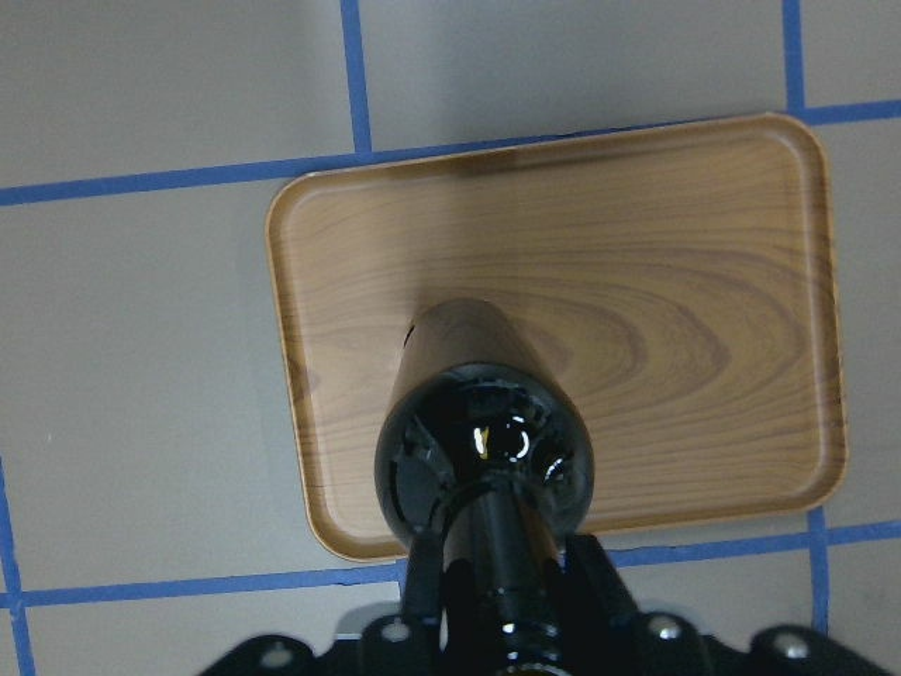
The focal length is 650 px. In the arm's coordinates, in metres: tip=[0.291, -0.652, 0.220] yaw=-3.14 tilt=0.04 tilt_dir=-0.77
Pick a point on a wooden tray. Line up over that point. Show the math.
Wooden tray: pixel (677, 280)
Going straight down, the gripper lands at: (504, 574)
Error right in the picture ≈ 0.108 m
Error up in the picture ≈ 0.074 m
Picture right, in the arm's axes = (cos(yaw), sin(yaw)) = (cos(-3.14), sin(-3.14)) = (-1.000, -0.002)
Picture up, in the arm's axes = (-sin(yaw), cos(yaw)) = (0.002, -1.000)
Move = error right × picture right + error up × picture up = 0.108 × (-1.000, -0.002) + 0.074 × (0.002, -1.000) = (-0.108, -0.074) m
Target = tip + move = (0.291, -0.652) + (-0.108, -0.074) = (0.183, -0.726) m
Length of the move = √((-0.108)² + (-0.074)²) = 0.131 m
Lined up to begin with (within 0.02 m)? 0.131 ≥ 0.02, so no
